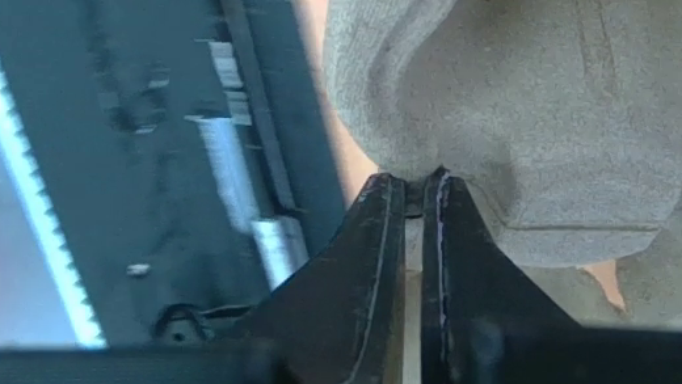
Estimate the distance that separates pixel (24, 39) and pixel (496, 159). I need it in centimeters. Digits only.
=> 31.4
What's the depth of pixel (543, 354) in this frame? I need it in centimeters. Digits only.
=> 3.4
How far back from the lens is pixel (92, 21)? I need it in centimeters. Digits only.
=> 38.4
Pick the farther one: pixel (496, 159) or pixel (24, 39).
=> pixel (24, 39)
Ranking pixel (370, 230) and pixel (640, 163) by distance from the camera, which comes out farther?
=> pixel (640, 163)
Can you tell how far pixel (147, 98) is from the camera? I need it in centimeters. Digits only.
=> 39.5
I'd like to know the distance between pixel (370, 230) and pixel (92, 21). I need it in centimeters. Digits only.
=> 30.3
